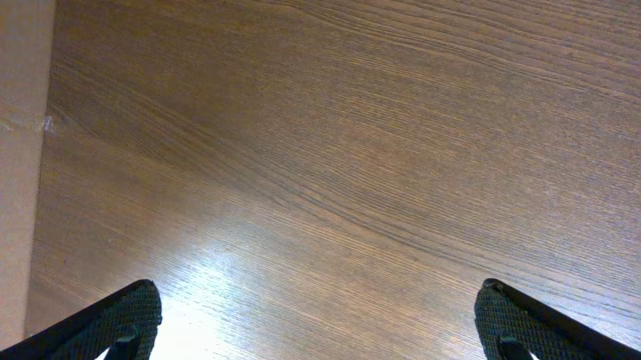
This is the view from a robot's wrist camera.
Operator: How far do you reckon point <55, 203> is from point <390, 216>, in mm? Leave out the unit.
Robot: 396
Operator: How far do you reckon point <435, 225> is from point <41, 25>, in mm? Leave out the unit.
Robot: 466
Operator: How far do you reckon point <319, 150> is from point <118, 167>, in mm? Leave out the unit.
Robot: 232
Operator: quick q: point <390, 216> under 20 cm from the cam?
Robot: No.
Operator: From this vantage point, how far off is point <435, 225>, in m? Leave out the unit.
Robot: 0.286
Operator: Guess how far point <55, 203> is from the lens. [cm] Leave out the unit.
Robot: 39.0
